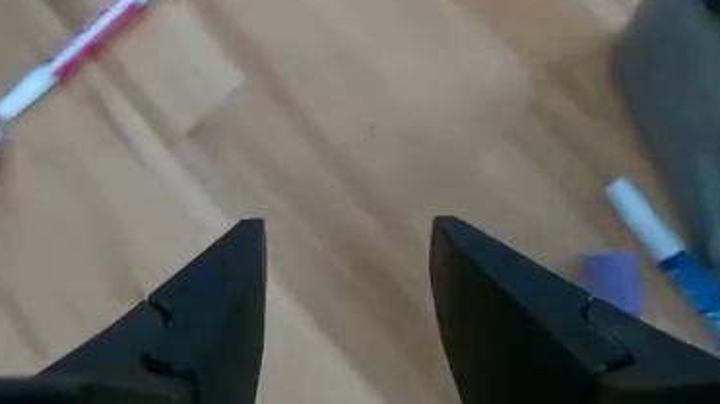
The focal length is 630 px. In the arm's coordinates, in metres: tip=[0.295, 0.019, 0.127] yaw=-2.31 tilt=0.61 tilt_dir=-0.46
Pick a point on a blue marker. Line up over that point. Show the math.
Blue marker: pixel (682, 269)
Spot straight below the gripper: (388, 263)
Offset right in the image ≈ 0.104 m
Offset up in the image ≈ -0.003 m
Image right, in the arm's axes = (cos(yaw), sin(yaw)) = (cos(-2.31), sin(-2.31)) = (-0.674, -0.739)
Image up, in the arm's axes = (-sin(yaw), cos(yaw)) = (0.739, -0.674)
Move = offset right × image right + offset up × image up = 0.104 × (-0.674, -0.739) + (-0.003) × (0.739, -0.674) = (-0.072, -0.075) m
Goal = tip + move = (0.295, 0.019) + (-0.072, -0.075) = (0.223, -0.056) m
Length of the move = √((-0.072)² + (-0.075)²) = 0.104 m
Lined up before the move (within 0.02 m)? 0.104 ≥ 0.02, so no
